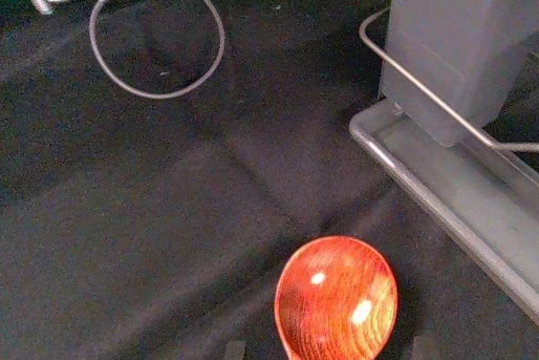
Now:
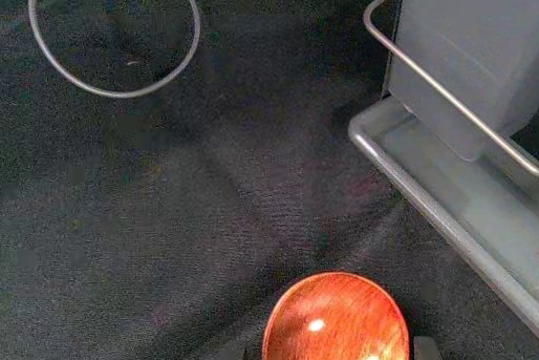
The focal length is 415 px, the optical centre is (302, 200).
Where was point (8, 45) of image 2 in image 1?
[58, 59]
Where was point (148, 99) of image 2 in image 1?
[178, 102]
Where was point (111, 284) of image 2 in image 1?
[146, 254]
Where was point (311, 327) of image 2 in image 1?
[316, 280]
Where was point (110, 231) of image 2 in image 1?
[145, 211]
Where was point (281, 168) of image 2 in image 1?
[291, 159]
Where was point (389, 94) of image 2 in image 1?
[384, 97]
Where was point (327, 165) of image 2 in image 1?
[331, 157]
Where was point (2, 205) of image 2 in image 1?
[54, 189]
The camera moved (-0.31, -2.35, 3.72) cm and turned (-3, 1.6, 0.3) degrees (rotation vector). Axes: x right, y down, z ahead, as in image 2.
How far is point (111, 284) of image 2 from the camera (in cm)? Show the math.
Match in image 1: (146, 254)
Lens distortion: small
With the camera's turn undone = (146, 254) rotated by (3, -1.6, -0.3) degrees = (134, 233)
Shift in y = 233 − 284 = -51 px
Pixels from centre = 233 − 200 = 33 px
Depth = (focal length × move down − pixels from centre × move ahead) / shift = (415 × (-2.35) − 33 × 3.72) / (-51) = (-975.25 − 122.76) / (-51) = -1098.01 / (-51) = 21.5 cm
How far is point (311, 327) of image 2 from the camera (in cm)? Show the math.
Match in image 1: (316, 280)
Lens distortion: small
With the camera's turn undone = (316, 280) rotated by (3, -1.6, -0.3) degrees = (305, 258)
Shift in y = 258 − 327 = -69 px
Pixels from centre = 258 − 200 = 58 px
Depth = (focal length × move down − pixels from centre × move ahead) / shift = (415 × (-2.35) − 58 × 3.72) / (-69) = (-975.25 − 215.76) / (-69) = -1191.01 / (-69) = 17.3 cm
